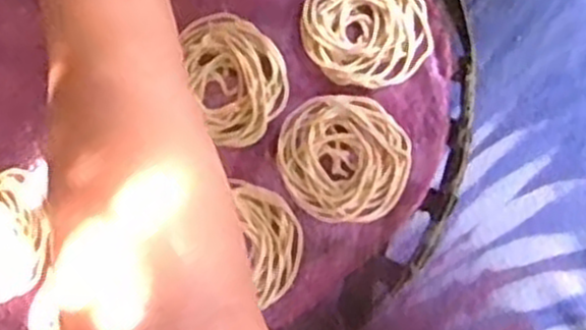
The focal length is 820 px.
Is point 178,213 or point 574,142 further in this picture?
point 574,142

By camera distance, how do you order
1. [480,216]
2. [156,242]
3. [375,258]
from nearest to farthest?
[156,242] → [375,258] → [480,216]

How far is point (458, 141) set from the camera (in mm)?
464

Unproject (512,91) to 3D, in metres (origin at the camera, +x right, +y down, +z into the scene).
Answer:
(0.141, -0.048, 0.521)

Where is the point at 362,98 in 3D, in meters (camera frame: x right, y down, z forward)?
(0.040, -0.038, 0.467)

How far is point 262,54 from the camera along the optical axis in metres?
0.48

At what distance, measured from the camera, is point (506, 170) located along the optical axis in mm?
508

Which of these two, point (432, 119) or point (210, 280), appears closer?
point (210, 280)

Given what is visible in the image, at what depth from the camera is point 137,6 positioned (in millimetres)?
385

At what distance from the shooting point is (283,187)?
0.46 metres

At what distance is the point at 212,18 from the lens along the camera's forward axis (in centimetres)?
48.1

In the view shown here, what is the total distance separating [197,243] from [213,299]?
24 mm

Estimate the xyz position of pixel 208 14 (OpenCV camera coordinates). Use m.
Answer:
(-0.049, -0.087, 0.482)

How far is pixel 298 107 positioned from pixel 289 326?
12.2 centimetres

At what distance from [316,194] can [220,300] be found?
12.7 centimetres

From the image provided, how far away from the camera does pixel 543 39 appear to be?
0.53 meters

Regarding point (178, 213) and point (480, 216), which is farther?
point (480, 216)

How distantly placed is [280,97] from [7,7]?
0.553ft

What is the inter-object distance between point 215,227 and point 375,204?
12.6 cm

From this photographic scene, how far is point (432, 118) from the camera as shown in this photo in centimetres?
46.7

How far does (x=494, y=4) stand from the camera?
1.774ft

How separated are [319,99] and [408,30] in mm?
67

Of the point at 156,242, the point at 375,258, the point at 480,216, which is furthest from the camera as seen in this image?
the point at 480,216
